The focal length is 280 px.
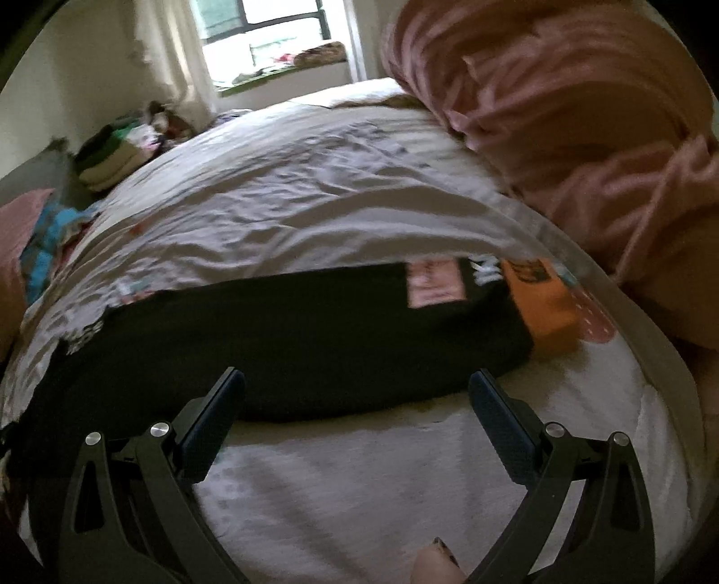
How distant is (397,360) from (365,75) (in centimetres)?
275.6

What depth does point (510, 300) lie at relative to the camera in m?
0.169

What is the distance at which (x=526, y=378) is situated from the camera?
0.147 metres

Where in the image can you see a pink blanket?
(583, 112)

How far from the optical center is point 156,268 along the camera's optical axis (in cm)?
31.9

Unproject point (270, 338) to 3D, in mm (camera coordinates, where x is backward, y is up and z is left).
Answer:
(-200, -33, 66)

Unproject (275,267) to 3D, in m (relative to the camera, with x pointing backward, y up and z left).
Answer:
(-0.261, 0.027, 0.081)

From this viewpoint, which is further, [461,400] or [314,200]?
[314,200]

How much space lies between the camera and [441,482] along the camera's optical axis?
0.116 m

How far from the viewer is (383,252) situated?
0.800 ft

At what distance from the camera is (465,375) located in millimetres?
151

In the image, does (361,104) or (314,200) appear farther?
(361,104)

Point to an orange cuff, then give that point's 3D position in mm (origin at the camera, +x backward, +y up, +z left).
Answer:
(546, 306), at (-159, -7, -130)

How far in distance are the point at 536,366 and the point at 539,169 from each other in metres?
0.185

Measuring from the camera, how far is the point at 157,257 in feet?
1.102

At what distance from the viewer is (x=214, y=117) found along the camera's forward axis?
169.4cm

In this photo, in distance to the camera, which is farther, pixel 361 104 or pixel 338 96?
pixel 338 96

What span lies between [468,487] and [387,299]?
0.143m

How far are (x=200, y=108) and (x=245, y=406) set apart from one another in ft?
8.137
